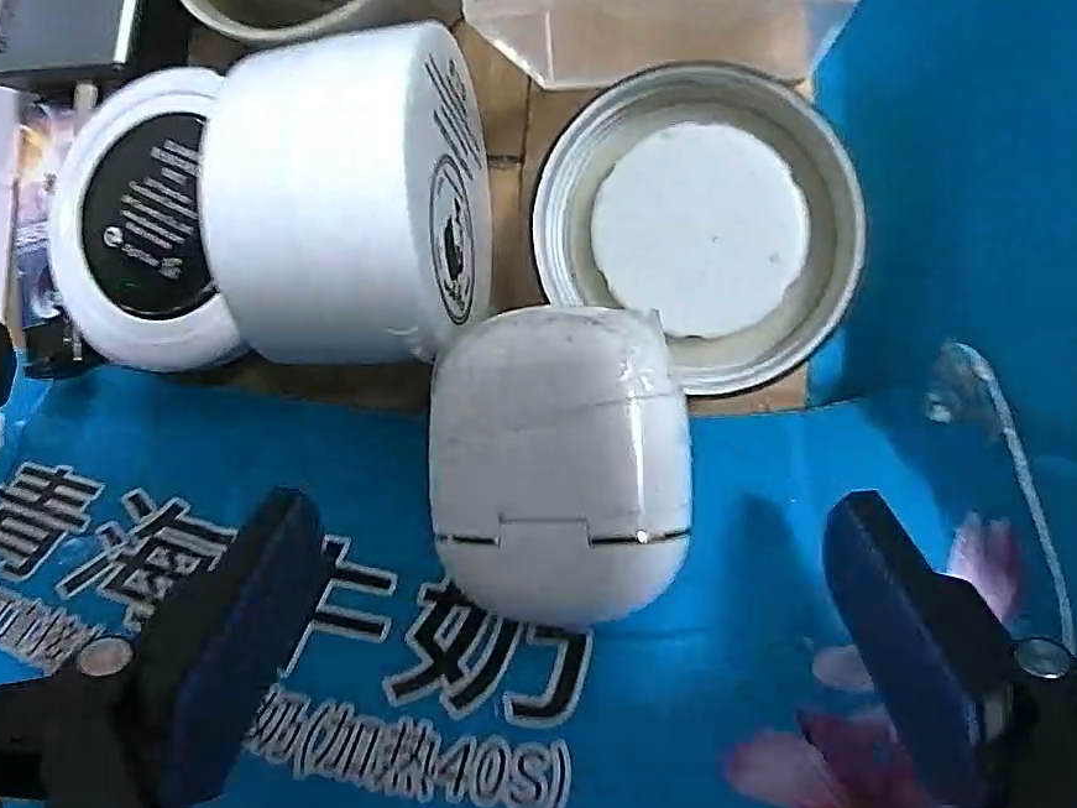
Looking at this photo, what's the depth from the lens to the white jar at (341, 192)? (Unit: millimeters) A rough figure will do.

117 millimetres

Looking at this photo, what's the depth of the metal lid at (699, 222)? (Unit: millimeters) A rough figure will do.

146 millimetres

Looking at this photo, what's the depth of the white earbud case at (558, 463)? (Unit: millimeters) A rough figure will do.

120 millimetres

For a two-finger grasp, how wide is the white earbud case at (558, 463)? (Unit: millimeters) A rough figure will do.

44 millimetres

